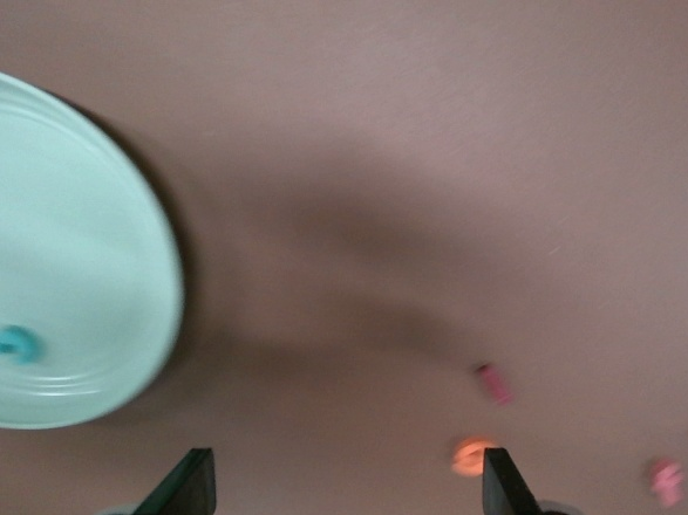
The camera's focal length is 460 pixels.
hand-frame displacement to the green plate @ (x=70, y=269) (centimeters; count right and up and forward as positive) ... [-16.6, 6.3, 10.0]
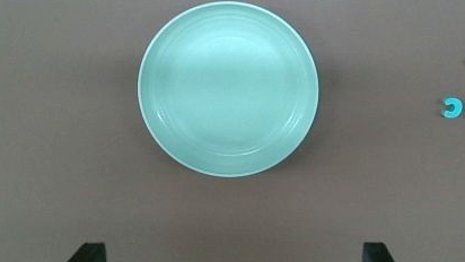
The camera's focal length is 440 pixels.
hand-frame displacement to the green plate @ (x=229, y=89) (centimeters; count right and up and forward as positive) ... [-2.8, 3.0, 34.1]
